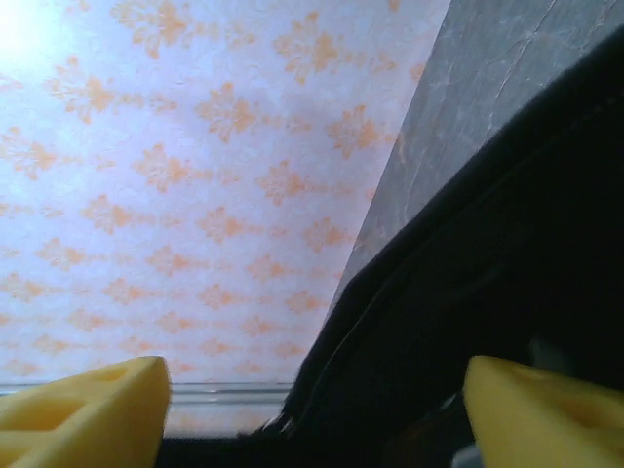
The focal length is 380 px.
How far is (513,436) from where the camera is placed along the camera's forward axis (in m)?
0.073

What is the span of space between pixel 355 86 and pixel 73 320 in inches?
20.10

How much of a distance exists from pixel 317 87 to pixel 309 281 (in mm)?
275

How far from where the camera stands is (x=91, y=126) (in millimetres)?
347

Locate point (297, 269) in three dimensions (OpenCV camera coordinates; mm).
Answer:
(-24, 52, 509)

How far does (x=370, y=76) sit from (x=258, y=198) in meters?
0.173

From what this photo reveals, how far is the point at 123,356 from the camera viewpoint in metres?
0.630

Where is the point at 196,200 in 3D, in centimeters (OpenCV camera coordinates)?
(-13.1, -3.3, 41.7)

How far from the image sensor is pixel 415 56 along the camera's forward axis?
1.068ft

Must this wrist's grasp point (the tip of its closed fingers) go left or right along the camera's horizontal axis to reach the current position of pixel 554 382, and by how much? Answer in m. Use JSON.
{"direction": "right", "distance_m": 0.047}

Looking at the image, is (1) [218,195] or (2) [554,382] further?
(1) [218,195]

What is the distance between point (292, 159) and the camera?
15.35 inches

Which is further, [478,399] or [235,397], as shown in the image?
[235,397]

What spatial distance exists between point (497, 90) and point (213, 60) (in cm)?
22.2

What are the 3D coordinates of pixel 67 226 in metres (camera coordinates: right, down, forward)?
(-0.280, -0.005, 0.427)

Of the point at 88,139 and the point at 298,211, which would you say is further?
the point at 298,211

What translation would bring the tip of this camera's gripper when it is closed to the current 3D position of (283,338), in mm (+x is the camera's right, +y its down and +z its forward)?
(-54, 143, 535)

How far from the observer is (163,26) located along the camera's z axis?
29.5 centimetres

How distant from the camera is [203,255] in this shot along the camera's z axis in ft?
1.571

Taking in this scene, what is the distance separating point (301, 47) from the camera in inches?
12.36

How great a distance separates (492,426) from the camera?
0.082 metres

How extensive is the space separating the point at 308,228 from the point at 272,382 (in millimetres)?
414

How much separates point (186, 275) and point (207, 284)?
30 mm

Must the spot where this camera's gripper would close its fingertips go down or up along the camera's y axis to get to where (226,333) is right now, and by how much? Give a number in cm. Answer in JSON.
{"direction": "down", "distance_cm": 12.9}

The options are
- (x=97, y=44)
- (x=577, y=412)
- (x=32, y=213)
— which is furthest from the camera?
(x=32, y=213)

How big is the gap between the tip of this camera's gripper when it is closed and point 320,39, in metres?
0.290

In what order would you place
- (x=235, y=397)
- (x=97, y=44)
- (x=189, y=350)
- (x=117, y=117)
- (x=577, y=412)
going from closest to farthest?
(x=577, y=412) < (x=97, y=44) < (x=117, y=117) < (x=189, y=350) < (x=235, y=397)
